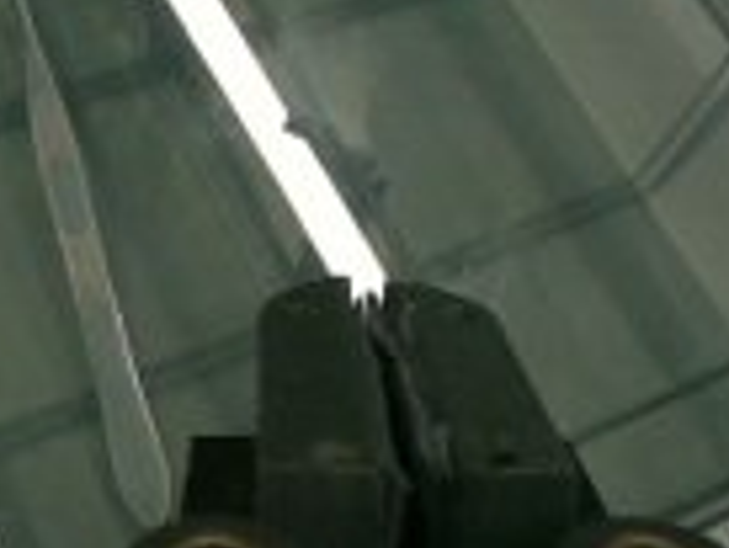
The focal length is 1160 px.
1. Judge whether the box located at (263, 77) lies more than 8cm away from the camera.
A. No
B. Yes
B.
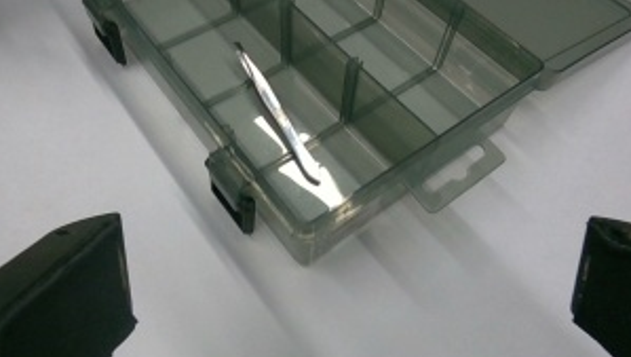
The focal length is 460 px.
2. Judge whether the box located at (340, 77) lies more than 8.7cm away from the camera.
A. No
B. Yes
B.
